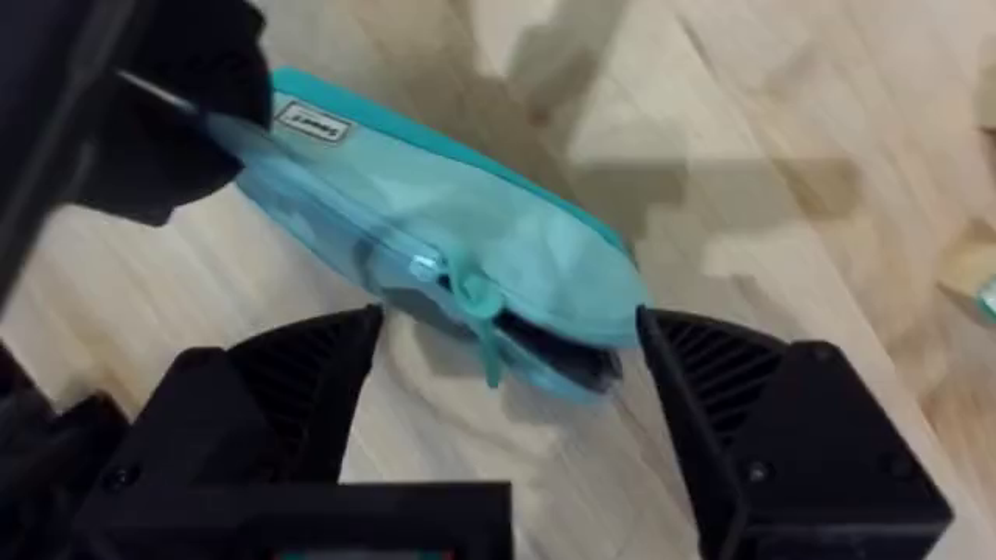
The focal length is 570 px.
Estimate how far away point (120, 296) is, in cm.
35.2
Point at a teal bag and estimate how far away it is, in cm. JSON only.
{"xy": [430, 224], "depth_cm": 23.2}
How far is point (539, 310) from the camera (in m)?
0.227
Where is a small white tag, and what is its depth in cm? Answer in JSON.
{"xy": [305, 119], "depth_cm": 27.1}
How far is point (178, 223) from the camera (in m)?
0.338
